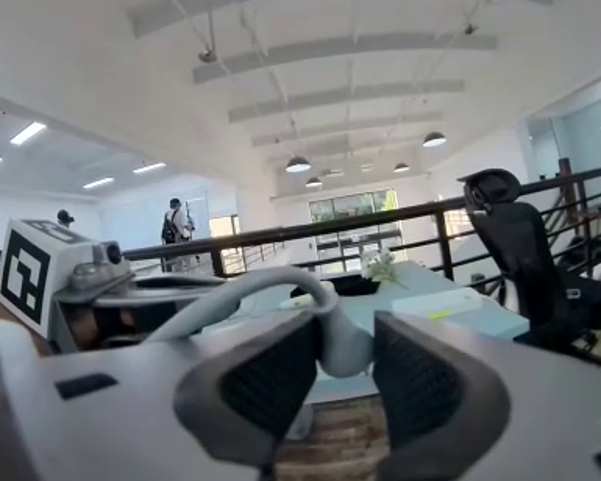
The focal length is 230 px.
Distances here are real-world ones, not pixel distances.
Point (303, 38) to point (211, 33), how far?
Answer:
approx. 5 feet
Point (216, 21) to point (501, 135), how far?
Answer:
approx. 18 feet
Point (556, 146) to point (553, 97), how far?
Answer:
approx. 6 feet
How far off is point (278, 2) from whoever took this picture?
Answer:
approx. 7 feet
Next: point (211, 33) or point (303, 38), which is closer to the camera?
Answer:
point (211, 33)
